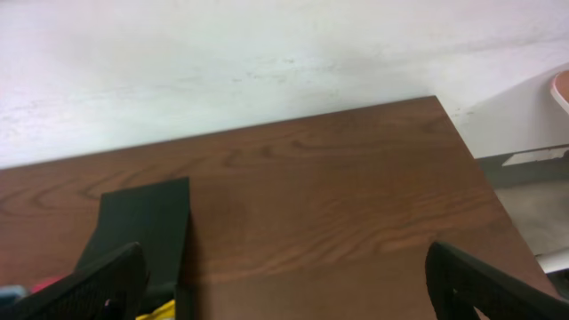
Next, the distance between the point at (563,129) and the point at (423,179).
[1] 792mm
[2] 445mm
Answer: 1
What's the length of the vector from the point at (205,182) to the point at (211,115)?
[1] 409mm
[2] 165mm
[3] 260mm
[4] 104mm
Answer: 2
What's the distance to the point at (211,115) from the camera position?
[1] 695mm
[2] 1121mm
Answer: 1
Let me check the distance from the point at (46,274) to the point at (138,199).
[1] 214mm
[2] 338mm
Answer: 1
